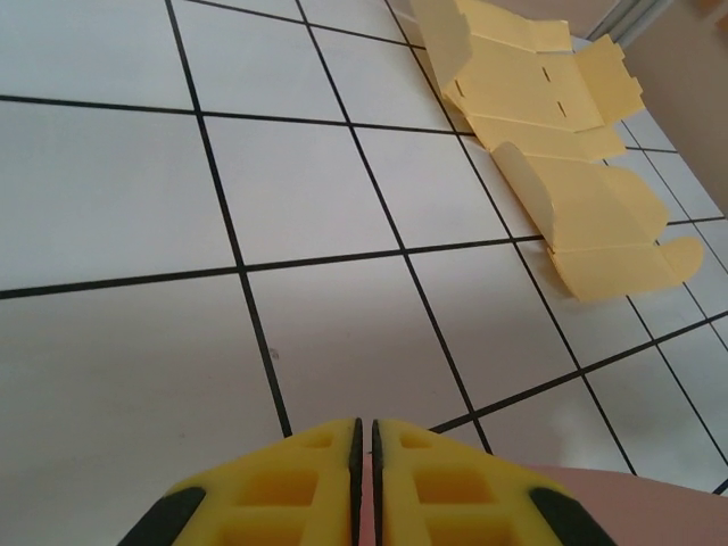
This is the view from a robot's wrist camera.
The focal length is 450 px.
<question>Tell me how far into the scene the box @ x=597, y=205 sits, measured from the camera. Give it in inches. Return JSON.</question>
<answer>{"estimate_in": 15.3}</answer>
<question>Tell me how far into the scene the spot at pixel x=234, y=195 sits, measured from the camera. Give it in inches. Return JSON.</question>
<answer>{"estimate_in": 9.3}</answer>
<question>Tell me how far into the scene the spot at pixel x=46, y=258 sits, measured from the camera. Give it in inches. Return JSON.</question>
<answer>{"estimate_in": 7.1}</answer>
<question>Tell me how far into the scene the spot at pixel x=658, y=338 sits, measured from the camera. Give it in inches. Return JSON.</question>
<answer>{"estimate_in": 13.7}</answer>
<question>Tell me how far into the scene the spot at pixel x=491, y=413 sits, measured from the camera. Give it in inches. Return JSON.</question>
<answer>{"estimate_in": 9.6}</answer>
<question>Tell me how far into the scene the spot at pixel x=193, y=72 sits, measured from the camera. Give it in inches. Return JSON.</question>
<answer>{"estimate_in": 10.4}</answer>
